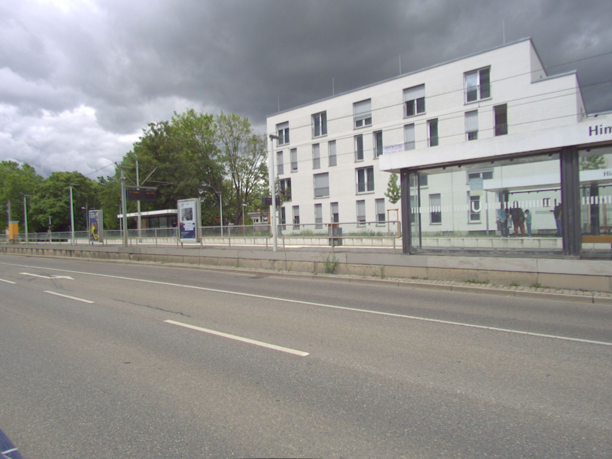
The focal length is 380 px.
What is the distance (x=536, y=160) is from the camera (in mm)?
9285

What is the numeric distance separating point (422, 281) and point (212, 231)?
28.6 ft

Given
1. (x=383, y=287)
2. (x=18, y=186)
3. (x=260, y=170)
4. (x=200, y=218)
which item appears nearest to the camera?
(x=383, y=287)

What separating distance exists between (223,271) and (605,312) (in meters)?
11.3

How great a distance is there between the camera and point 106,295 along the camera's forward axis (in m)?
10.0

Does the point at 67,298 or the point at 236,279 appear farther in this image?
the point at 236,279

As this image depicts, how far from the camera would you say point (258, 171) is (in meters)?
58.3

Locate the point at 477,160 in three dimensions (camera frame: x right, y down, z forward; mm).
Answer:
(3968, -1562, 9120)

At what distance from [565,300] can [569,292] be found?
0.47m

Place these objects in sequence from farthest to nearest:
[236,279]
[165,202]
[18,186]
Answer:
1. [18,186]
2. [165,202]
3. [236,279]

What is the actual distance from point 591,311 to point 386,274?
4.52 m

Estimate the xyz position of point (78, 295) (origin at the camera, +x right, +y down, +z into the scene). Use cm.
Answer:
(-624, 178, 1012)

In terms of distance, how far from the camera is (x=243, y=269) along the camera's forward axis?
14.2 meters

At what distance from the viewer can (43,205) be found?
73.6m

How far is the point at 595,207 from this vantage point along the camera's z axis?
8.14 metres

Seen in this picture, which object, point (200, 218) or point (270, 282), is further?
point (200, 218)

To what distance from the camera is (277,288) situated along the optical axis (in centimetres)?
1052

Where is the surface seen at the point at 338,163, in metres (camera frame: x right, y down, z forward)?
(3.14, -6.31, 37.47)

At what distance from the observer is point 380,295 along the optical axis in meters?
9.32

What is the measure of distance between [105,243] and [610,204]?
2212cm

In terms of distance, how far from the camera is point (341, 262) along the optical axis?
11547 mm

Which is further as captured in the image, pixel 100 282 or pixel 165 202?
pixel 165 202

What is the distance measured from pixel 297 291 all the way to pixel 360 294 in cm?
173
